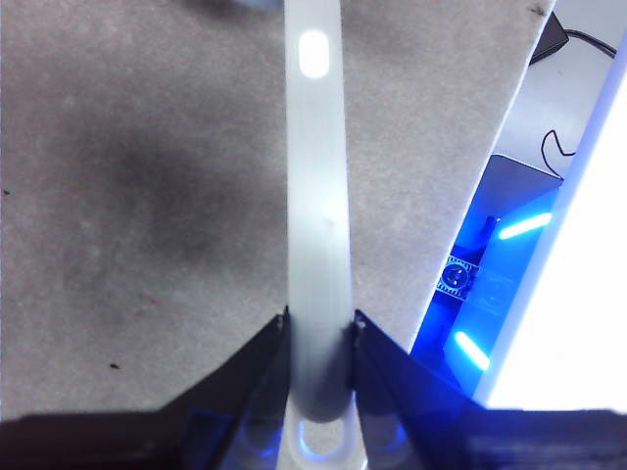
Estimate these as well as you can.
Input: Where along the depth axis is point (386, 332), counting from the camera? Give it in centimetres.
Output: 25cm
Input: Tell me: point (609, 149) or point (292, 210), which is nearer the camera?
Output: point (292, 210)
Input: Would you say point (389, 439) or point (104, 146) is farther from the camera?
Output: point (104, 146)
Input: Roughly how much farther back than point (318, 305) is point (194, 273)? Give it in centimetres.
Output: 14cm
